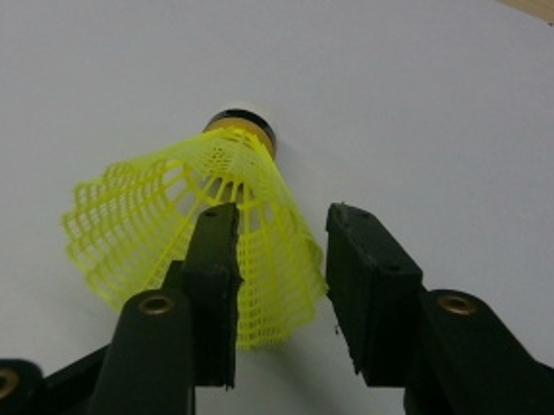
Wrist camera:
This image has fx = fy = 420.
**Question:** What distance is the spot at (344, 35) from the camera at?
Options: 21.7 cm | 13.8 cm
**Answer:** 21.7 cm

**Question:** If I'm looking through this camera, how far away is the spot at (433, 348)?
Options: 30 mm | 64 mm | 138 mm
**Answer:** 64 mm

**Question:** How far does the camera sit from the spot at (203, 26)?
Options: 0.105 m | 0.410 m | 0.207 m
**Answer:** 0.207 m

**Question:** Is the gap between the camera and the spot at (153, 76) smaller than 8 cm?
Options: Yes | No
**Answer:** No

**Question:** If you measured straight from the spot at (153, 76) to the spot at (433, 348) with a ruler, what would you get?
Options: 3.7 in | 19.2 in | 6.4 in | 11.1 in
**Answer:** 6.4 in

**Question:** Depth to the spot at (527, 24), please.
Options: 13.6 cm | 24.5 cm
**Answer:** 24.5 cm

